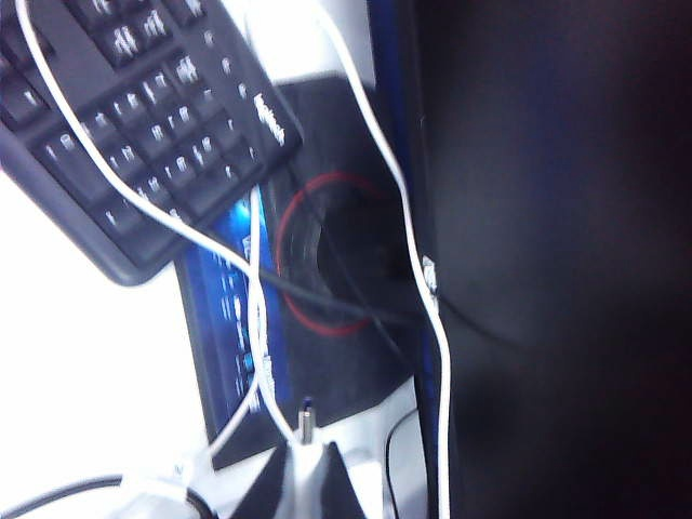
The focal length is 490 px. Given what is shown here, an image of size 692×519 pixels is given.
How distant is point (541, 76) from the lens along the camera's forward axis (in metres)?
0.188

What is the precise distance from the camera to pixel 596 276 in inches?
7.34

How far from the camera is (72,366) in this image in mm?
265

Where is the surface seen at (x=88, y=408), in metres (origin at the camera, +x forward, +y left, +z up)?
(0.270, 0.144, -0.082)

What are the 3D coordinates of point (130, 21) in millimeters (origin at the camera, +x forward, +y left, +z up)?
(241, 108, 116)

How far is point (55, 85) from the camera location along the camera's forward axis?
22.2cm

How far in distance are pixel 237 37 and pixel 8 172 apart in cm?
13.8

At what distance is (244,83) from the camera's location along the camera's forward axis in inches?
11.21

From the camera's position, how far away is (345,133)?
368mm

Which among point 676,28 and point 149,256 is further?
point 149,256

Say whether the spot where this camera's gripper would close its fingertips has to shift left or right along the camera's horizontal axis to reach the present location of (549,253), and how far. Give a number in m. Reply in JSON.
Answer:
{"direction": "right", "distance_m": 0.088}

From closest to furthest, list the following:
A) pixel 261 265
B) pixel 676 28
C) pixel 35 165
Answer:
pixel 676 28
pixel 35 165
pixel 261 265

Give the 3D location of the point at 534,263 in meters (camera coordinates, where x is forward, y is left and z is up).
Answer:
(0.205, -0.076, -0.002)

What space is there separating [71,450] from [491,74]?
0.924 feet

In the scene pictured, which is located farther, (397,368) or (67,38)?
(397,368)

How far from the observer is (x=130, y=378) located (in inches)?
11.18

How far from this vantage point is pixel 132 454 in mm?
286

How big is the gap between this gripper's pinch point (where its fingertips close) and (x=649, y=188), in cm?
14.3

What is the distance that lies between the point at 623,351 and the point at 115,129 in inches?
9.54

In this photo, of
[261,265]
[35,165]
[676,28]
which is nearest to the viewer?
[676,28]

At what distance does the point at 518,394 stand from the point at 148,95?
0.229 metres

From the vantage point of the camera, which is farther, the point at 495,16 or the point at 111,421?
the point at 111,421

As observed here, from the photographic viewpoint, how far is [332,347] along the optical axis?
0.371 metres

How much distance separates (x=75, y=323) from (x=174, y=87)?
5.36 inches

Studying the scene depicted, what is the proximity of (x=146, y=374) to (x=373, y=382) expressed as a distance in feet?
0.592

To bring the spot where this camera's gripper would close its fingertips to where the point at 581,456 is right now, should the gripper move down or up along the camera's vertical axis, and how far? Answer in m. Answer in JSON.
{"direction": "down", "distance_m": 0.045}

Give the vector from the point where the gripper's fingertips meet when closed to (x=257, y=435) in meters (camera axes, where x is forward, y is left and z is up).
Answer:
(0.235, 0.054, -0.082)
